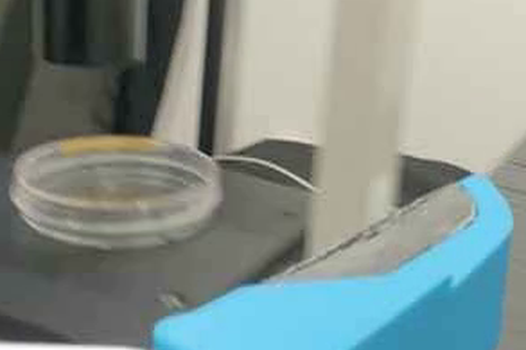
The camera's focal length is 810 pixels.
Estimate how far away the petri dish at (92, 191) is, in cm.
33.6
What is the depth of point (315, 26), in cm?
96.8
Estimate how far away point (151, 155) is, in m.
0.38
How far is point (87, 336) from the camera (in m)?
0.27
